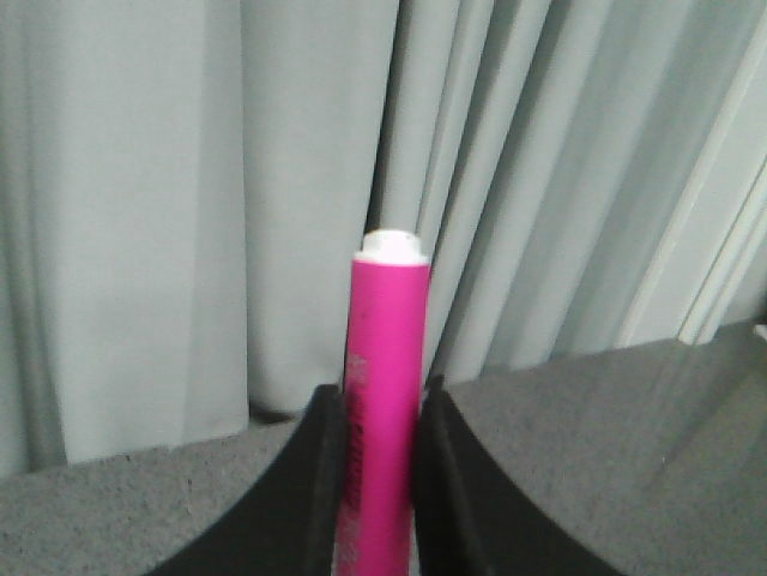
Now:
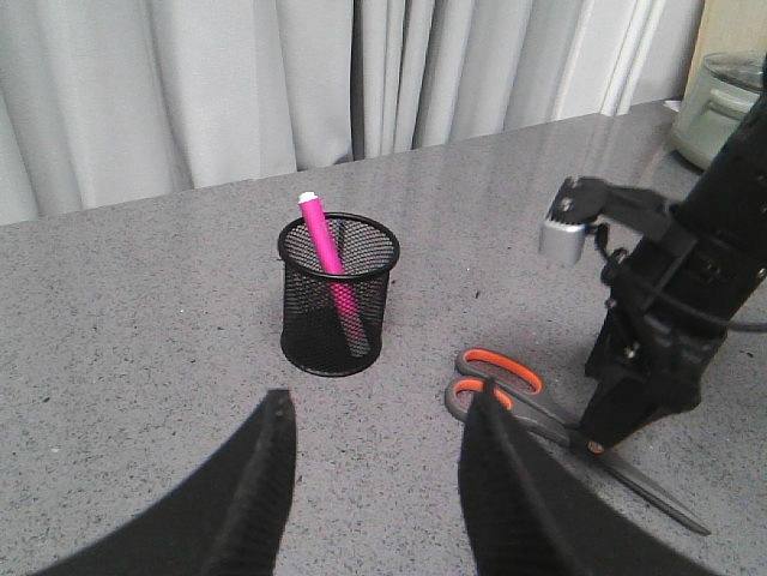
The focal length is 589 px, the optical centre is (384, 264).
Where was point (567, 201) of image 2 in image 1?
moved
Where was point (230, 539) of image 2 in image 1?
on the gripper
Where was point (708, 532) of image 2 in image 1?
out of view
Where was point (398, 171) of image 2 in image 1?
hidden
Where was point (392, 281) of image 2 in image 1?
out of view
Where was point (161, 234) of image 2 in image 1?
out of view
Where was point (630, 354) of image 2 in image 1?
out of view
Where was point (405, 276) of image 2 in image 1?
out of view
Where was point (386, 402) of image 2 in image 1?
out of view
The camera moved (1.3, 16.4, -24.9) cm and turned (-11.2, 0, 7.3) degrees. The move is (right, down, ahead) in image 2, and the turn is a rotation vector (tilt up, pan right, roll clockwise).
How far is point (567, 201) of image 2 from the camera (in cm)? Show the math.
Match in image 1: it moved, so can't triangulate
Depth ≈ 32.6 cm
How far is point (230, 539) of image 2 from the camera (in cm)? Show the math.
Match in image 1: it moves with the camera, so can't triangulate
Depth ≈ 6.6 cm
